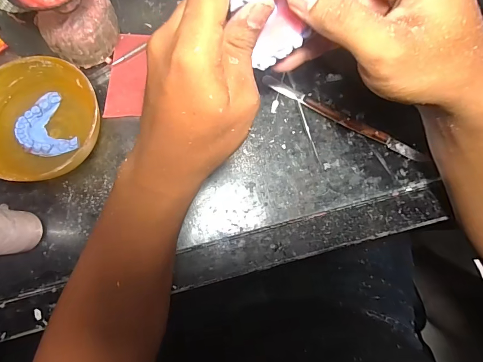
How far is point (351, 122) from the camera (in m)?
0.32
